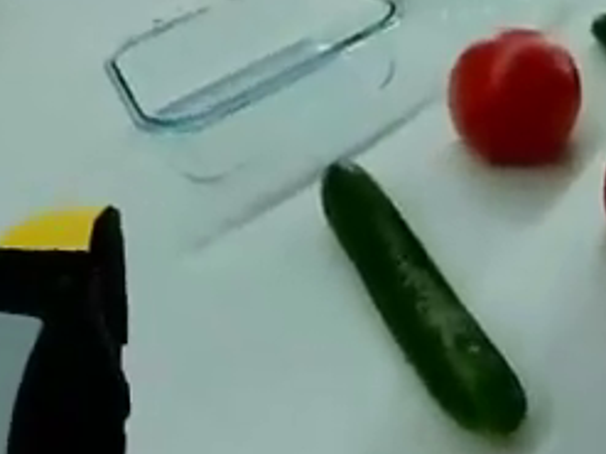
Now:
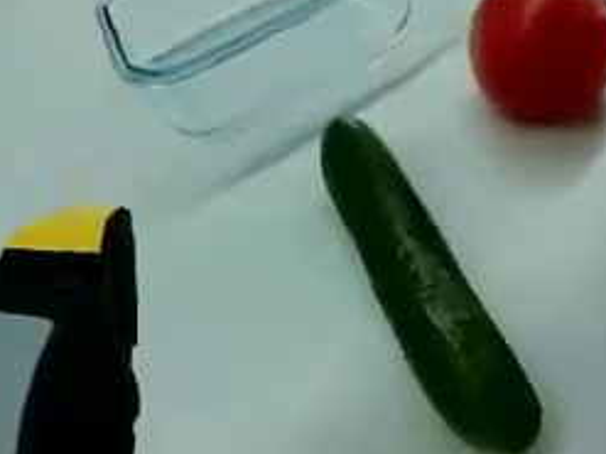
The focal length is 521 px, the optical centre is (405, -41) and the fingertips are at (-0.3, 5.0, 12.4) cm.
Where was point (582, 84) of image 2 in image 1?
[549, 130]
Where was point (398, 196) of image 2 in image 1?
[393, 226]
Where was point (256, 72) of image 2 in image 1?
[258, 124]
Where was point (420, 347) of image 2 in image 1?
[419, 350]
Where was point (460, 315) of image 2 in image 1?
[452, 322]
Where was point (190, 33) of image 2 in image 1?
[193, 87]
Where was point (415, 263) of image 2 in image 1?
[410, 280]
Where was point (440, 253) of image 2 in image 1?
[432, 273]
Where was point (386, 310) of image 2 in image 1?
[387, 321]
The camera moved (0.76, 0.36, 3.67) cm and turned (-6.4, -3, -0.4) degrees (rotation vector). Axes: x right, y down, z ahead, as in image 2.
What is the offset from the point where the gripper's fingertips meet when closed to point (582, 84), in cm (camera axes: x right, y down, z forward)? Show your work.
Match in image 1: (549, 130)
Lens distortion: too large to triangulate
Depth ~ 22.2 cm
Right of the camera ~ 8.1 cm
Down from the camera ~ 5.7 cm
From the fingertips = (right, down, depth) - fingertips = (8.1, 5.7, 22.2) - (-0.3, 5.0, 12.4) = (8.4, 0.7, 9.8) cm
Would closing now pinch that exact spot? no
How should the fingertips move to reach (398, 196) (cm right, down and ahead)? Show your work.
Match in image 1: (393, 226)
Lens distortion: too large to triangulate
Depth ~ 18.2 cm
Right of the camera ~ -0.3 cm
Down from the camera ~ 8.9 cm
From the fingertips = (right, down, depth) - fingertips = (-0.3, 8.9, 18.2) - (-0.3, 5.0, 12.4) = (0.0, 3.9, 5.8) cm
Would closing now pinch that exact spot? no
